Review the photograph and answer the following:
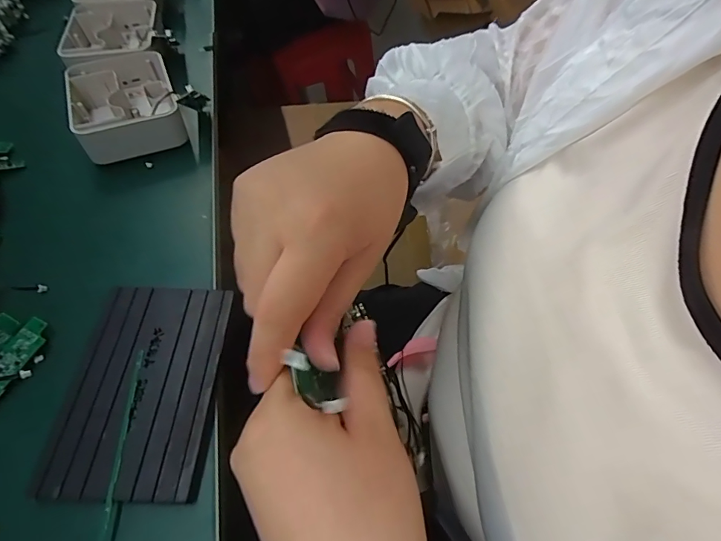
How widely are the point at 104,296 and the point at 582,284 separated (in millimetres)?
338

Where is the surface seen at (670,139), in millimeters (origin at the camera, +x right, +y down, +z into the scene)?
(134, -57, 181)

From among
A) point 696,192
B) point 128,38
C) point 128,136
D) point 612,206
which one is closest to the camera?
point 696,192

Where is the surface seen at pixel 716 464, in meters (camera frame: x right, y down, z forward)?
(0.113, 0.061, 0.133)

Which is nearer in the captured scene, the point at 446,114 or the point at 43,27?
the point at 446,114

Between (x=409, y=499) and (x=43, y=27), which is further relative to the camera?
(x=43, y=27)

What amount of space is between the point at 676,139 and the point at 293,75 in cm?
115.7

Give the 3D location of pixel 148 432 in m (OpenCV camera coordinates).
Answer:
(-0.140, 0.107, 0.278)

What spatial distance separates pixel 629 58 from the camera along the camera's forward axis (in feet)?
0.665

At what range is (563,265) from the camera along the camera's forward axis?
8.19 inches

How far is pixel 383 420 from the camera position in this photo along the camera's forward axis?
0.185m

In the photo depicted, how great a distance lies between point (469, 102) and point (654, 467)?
0.239 metres

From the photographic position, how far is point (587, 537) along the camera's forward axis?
15.3 cm

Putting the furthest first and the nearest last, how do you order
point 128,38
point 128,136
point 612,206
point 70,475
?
1. point 128,38
2. point 128,136
3. point 70,475
4. point 612,206

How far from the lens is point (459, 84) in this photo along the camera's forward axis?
29.0cm

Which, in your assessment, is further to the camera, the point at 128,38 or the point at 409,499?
the point at 128,38

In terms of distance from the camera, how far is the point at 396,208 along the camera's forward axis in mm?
221

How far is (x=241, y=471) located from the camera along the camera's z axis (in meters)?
0.174

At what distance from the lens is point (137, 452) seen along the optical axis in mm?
271

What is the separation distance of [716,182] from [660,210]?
0.069 feet

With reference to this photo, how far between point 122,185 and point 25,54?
1.036 ft

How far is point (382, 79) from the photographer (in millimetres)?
338

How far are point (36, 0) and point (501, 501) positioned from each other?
2.614ft
